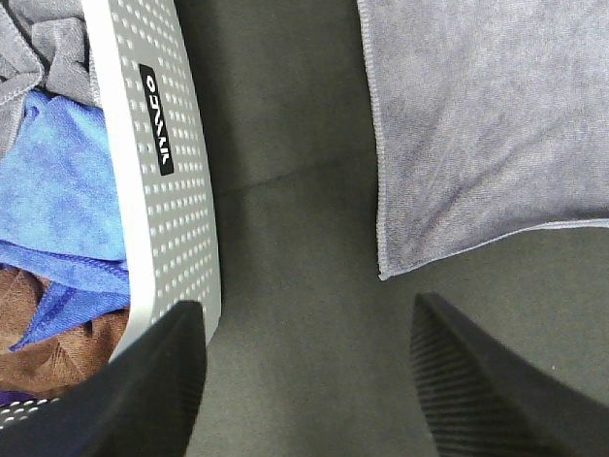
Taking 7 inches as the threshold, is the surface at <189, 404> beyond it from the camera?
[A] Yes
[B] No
[B] No

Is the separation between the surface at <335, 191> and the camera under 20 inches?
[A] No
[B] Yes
[B] Yes

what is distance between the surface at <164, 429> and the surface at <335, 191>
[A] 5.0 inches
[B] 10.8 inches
[B] 10.8 inches

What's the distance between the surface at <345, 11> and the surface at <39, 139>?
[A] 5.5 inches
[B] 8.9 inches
[B] 8.9 inches

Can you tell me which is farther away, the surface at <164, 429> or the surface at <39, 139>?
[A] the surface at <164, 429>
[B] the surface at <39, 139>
[B] the surface at <39, 139>

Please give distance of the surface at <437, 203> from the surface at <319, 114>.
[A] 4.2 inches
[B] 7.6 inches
[A] 4.2 inches

